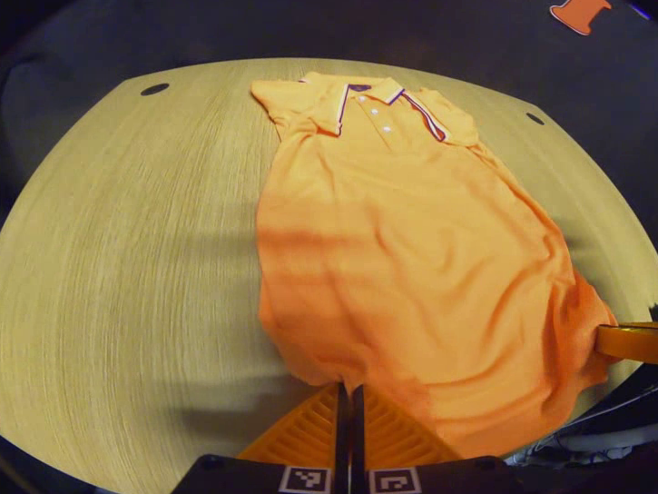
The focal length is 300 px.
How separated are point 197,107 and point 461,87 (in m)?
0.556

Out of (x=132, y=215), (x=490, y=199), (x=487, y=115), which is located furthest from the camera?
(x=487, y=115)

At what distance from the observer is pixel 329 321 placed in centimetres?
18.4

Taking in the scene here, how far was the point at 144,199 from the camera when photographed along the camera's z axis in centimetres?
23.4

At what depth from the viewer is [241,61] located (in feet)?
1.643

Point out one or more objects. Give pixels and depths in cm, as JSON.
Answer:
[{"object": "shirt", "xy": [405, 255], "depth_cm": 22.2}, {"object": "counter", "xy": [113, 281], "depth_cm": 18.2}]

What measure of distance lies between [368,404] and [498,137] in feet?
1.588

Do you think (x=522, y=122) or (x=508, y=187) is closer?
(x=508, y=187)

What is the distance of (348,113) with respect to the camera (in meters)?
0.362

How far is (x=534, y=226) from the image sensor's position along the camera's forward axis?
262mm

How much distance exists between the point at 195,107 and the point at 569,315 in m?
0.541

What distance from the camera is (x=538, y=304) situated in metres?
0.203

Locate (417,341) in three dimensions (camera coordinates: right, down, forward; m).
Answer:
(0.059, 0.072, 0.179)

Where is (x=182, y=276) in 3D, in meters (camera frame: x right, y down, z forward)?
(-0.108, 0.023, 0.193)

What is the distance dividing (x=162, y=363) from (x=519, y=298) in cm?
28.0

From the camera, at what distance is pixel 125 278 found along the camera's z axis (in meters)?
0.185

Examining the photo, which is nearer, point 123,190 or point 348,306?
point 348,306

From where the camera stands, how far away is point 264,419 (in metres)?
0.142
